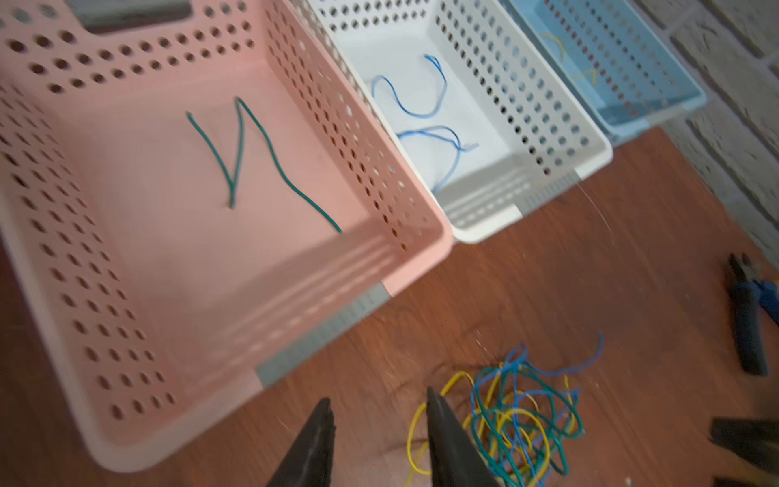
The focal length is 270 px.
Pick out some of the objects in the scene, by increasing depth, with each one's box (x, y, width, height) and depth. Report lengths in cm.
1. pink plastic basket: [0, 0, 452, 471], 20.3 cm
2. white plastic basket: [293, 0, 320, 243], 31.3 cm
3. blue plastic basket: [501, 0, 205, 146], 38.9 cm

